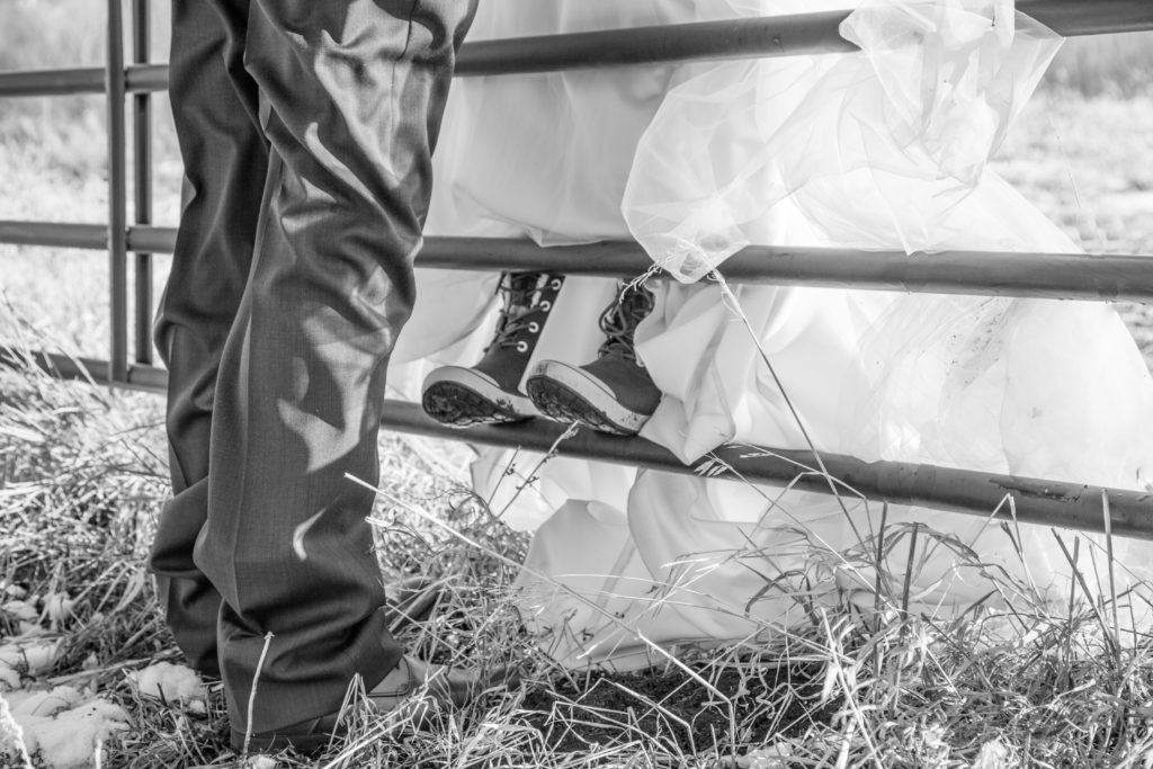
The bride's boot at (604, 377) has a depth from the camera of 1.88 metres.
The distance between the lens and the black dress shoe at (387, 697) is 1.77 metres.
Along the camera's viewing axis, the boot sole at (580, 400) is 1.83 metres out.
